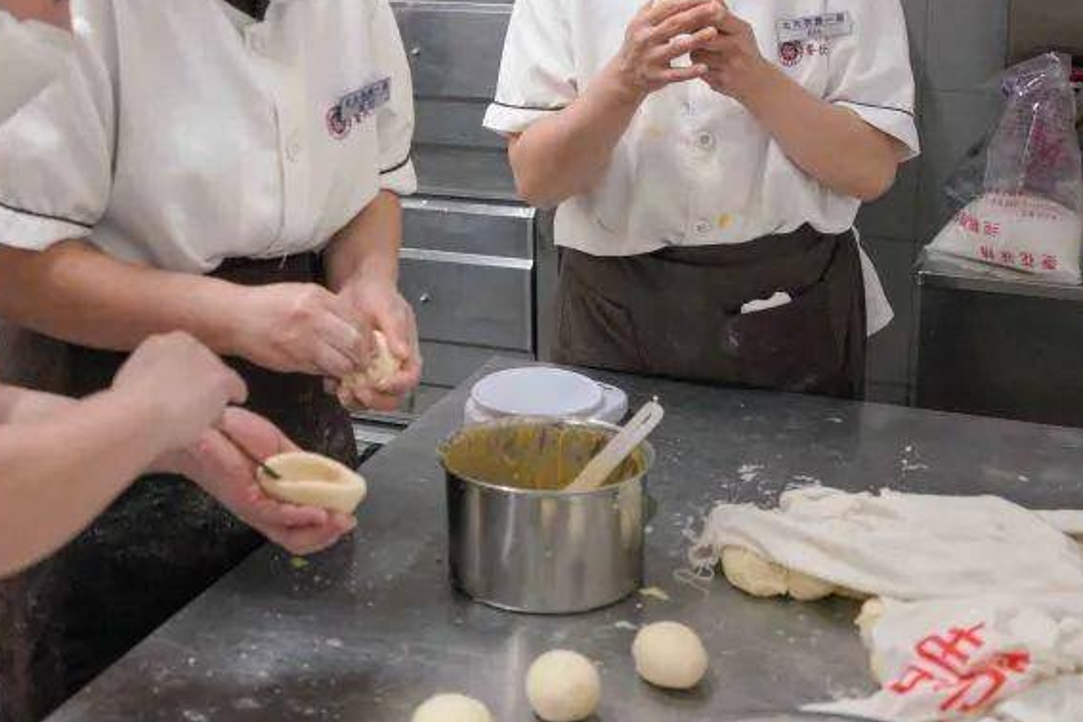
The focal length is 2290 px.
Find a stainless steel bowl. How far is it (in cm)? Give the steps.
Pixel: (541, 522)
Edge pixels: (444, 468), (640, 570)
Size in the image = sqrt((640 - 444)^2 + (570 - 468)^2) = 221 px
Physical size: about 19.5 cm
Depth = focal length * physical size / size in the image = 2290 * 19.5 / 221 = 202.1 cm
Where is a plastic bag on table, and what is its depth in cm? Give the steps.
Pixel: (1022, 182)
Edge pixels: (1005, 268), (1049, 54)
Size in the image = sqrt((1049 - 1005)^2 + (268 - 54)^2) = 218 px
Physical size: about 30.4 cm
Depth = focal length * physical size / size in the image = 2290 * 30.4 / 218 = 319.3 cm
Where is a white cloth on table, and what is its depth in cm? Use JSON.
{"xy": [1057, 648], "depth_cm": 183.0}
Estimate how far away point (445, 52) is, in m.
3.498
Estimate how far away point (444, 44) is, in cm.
349.8
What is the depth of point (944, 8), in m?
3.801
